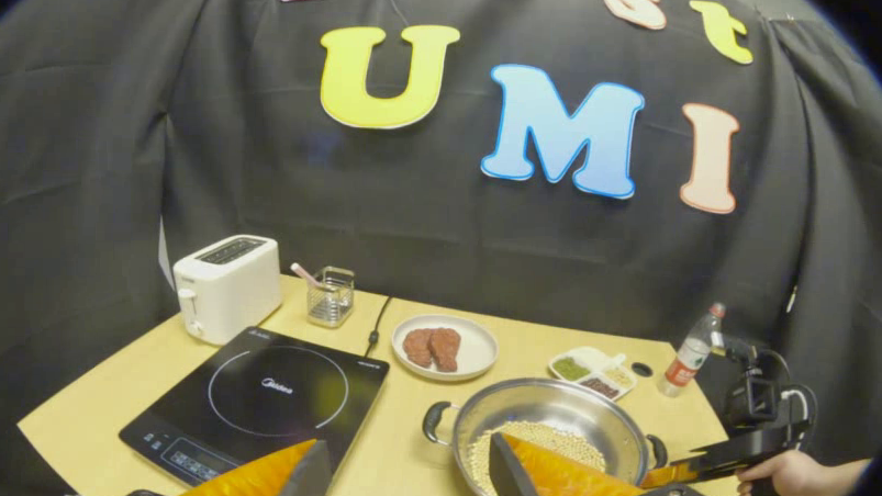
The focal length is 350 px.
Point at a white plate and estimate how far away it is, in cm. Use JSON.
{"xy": [478, 352], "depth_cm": 67.8}
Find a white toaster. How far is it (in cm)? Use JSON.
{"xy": [229, 273], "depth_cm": 57.0}
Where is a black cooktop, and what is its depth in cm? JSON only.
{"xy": [277, 391], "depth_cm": 45.5}
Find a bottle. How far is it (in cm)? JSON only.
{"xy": [692, 352], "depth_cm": 51.7}
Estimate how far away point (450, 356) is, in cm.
64.6
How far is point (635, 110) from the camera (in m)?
0.609
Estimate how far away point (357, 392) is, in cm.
48.3
